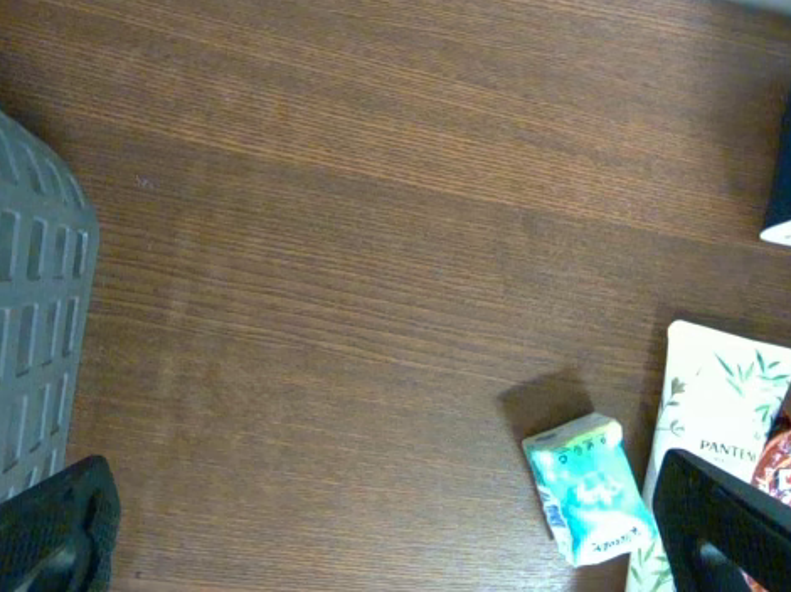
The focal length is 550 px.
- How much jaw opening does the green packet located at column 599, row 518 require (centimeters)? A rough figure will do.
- 5 cm
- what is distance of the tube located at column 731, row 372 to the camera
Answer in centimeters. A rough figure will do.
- 31 cm
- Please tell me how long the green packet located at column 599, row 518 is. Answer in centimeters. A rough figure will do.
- 7 cm
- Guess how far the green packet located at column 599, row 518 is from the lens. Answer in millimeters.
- 297 mm
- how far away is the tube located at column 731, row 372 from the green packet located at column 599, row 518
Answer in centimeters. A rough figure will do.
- 11 cm
